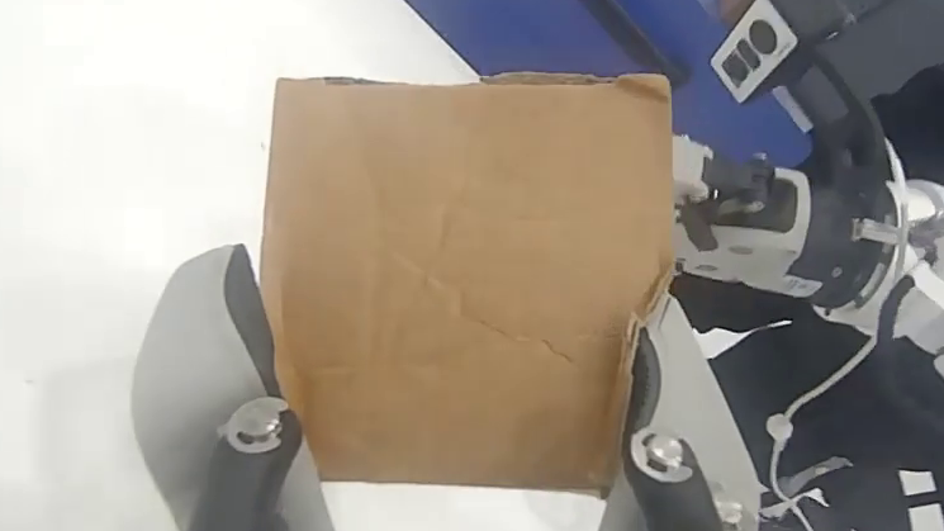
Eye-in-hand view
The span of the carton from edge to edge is three inches.
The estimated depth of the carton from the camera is five inches.
